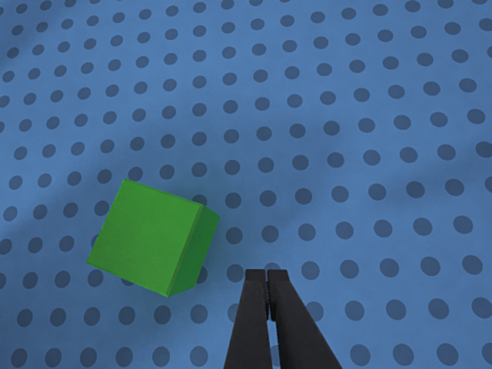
To bring the fingertips to pixel 284,85, the gripper must move 1.3 centimeters to the right, 8.1 centimeters up and 7.0 centimeters forward.
Of the two candidates, the cube and pixel 54,29, the one nearest the TCP is the cube.
Aligning the TCP with pixel 241,144 requires a shift to the left.
The approach depth from the fingertips to pixel 241,144 is about 5.8 centimeters.
